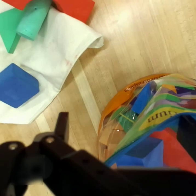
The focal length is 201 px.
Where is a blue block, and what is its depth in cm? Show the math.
Pixel: (13, 85)
Endpoints: (4, 102), (25, 71)
Apparent span = √((25 - 4)² + (102 - 71)²) = 37 px
Physical span ≈ 8.3 cm
Distance from the camera = focal length × physical span / apparent span = 201 × 8.3 / 37 = 45.1 cm
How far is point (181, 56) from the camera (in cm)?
39.8
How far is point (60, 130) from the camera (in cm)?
12.6
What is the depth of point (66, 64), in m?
0.370
